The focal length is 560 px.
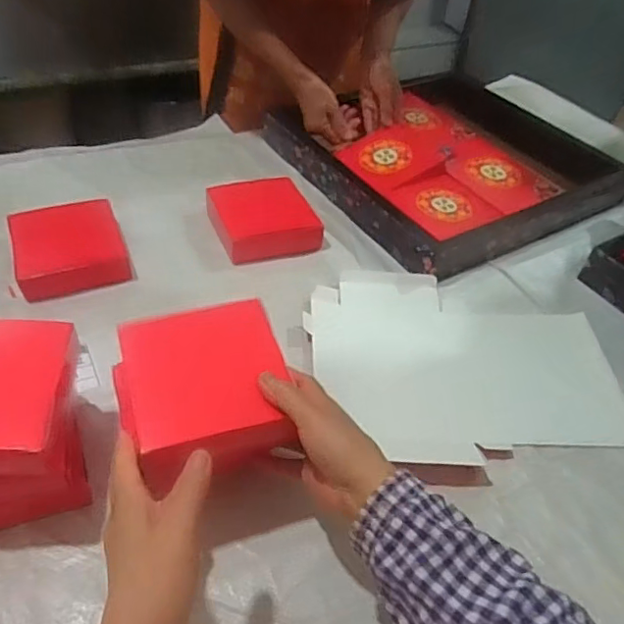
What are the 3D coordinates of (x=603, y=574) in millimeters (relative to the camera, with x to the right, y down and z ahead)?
(254, 229, 491)

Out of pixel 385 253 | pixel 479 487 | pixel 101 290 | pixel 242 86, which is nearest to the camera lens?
pixel 479 487

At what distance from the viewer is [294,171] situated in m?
0.885

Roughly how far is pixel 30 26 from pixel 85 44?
0.478ft

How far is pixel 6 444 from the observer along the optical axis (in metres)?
0.406

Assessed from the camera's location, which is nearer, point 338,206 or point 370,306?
point 370,306

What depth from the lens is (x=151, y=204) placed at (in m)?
0.785

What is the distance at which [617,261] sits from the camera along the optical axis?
70.4 cm

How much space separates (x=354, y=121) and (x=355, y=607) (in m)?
0.663

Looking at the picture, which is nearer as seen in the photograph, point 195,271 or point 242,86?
point 195,271

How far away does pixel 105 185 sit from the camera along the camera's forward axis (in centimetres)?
80.5

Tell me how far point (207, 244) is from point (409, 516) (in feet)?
1.594

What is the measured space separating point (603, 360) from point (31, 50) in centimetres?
157.9

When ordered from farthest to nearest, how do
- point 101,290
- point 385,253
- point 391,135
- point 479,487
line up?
point 391,135 → point 385,253 → point 101,290 → point 479,487

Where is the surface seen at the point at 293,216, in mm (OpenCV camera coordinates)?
(-24, -126, 747)

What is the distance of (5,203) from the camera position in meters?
0.764

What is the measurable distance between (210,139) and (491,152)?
452mm

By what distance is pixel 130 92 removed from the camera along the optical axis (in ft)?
5.564

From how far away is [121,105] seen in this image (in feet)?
5.597

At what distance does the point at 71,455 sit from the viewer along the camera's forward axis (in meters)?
0.464

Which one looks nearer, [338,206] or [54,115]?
[338,206]

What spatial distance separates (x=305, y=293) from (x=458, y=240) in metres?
0.210

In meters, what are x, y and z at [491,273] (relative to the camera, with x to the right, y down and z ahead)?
(0.238, -0.051, 0.760)
